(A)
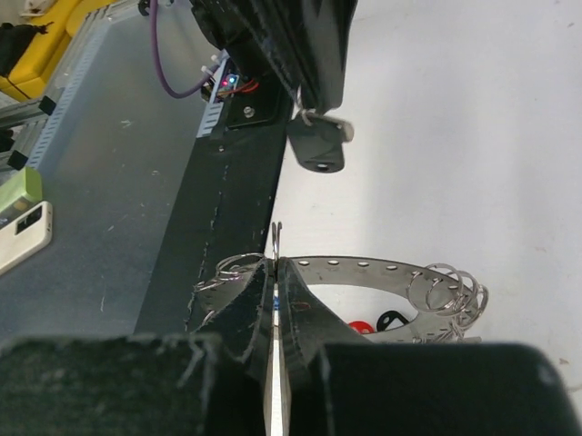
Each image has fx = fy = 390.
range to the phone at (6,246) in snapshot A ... 548mm
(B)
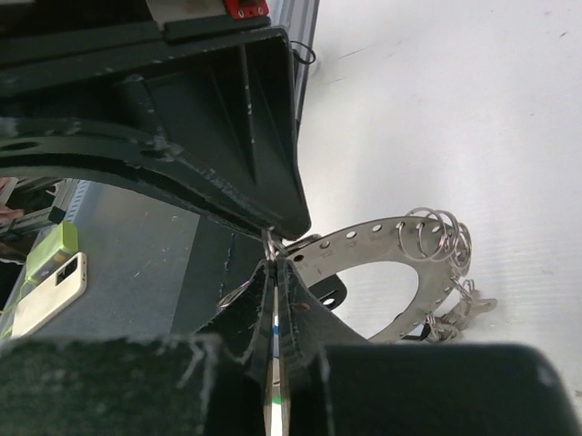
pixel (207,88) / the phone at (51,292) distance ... 606mm
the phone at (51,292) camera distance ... 596mm
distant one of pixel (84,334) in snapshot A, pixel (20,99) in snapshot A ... Pixel (20,99) in snapshot A
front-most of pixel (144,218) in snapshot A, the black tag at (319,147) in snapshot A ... The black tag at (319,147) in snapshot A
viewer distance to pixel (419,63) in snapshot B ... 432mm
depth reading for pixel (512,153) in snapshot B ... 329mm
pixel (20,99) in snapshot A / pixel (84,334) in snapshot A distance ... 2305mm
